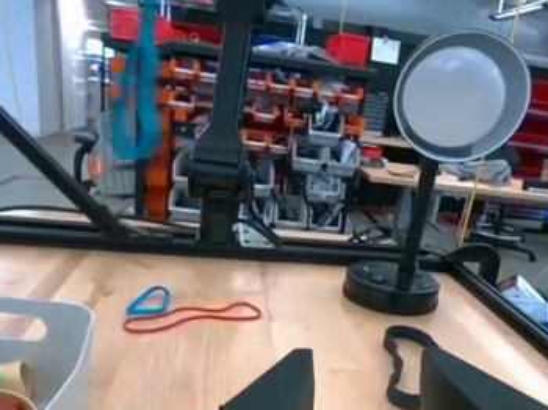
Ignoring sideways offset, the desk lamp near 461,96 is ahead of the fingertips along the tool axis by 16 in.
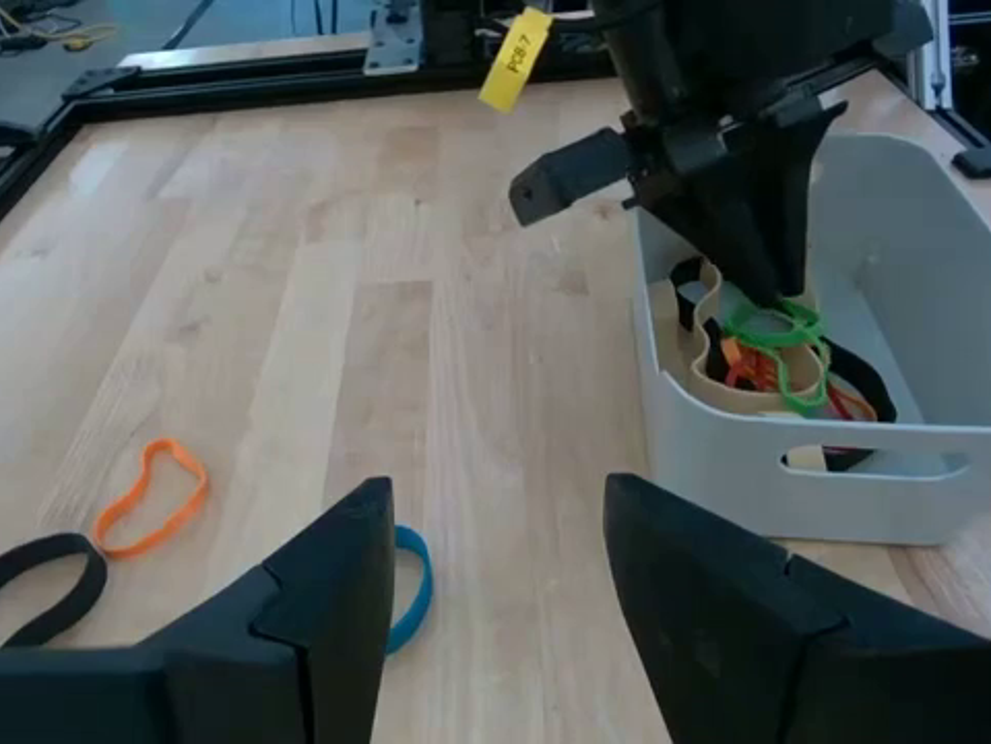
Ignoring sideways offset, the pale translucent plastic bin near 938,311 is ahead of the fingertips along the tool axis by 8 in.
